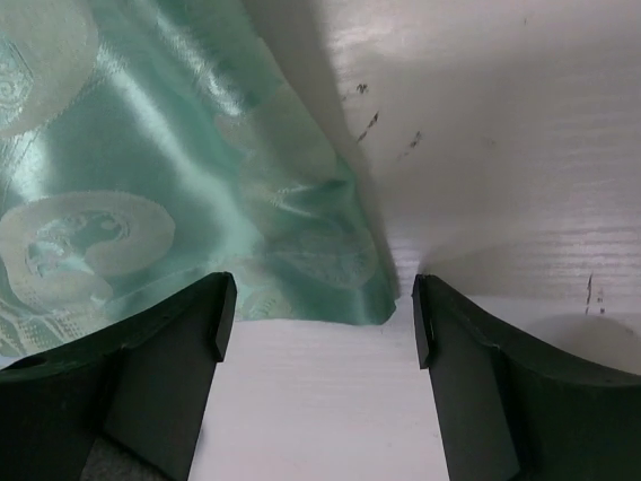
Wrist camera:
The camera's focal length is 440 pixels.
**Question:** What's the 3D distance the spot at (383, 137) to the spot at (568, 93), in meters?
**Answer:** ~0.050 meters.

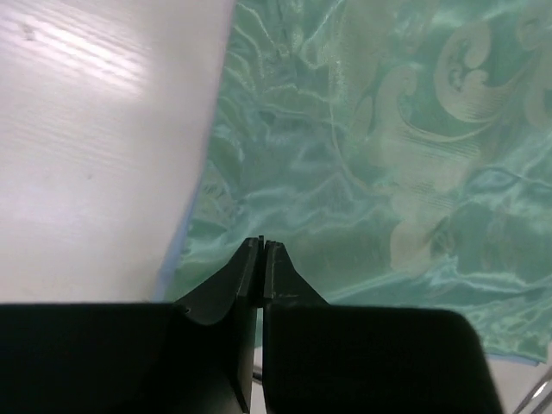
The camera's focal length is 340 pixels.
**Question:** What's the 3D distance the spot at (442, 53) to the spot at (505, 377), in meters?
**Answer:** ~0.479 meters.

